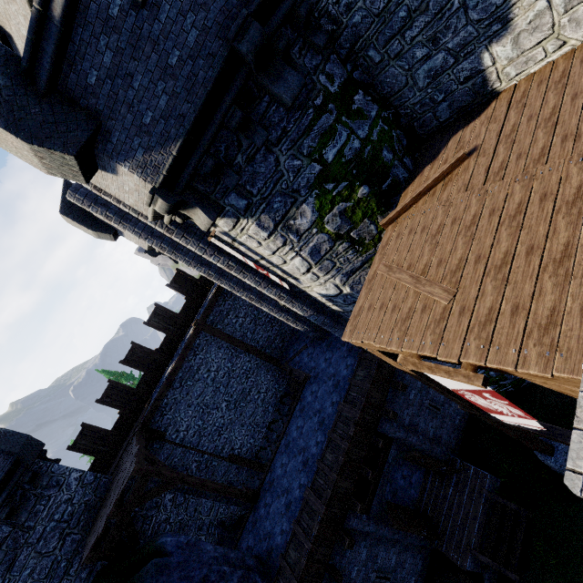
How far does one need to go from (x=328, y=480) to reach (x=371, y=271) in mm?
7309

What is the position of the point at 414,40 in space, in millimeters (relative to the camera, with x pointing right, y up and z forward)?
(2383, 4846, 5629)

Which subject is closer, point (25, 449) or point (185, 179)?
point (185, 179)

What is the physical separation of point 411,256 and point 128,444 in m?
13.3

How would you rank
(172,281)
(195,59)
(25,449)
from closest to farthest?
(195,59) → (25,449) → (172,281)

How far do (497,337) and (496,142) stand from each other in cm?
379

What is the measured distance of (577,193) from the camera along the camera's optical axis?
3557 mm

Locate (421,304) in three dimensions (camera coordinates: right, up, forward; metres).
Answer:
(2.08, -0.21, 4.67)

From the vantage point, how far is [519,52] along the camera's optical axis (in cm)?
513

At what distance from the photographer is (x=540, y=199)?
392 cm

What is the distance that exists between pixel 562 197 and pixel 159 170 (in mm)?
6588

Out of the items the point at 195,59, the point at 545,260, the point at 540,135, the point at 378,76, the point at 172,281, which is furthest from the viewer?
the point at 172,281

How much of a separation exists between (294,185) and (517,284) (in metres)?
4.67

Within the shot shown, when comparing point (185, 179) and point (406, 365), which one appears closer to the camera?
point (406, 365)

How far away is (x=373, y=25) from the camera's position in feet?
18.7

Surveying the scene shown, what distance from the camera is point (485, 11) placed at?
15.9ft

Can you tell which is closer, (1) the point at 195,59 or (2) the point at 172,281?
(1) the point at 195,59

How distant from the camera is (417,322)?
4543mm

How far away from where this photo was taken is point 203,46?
188 inches

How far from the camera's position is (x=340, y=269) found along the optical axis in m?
7.95

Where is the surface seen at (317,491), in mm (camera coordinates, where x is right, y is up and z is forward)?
(853, -6570, 9578)

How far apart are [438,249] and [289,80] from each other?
402 centimetres

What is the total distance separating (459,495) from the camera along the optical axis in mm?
10641
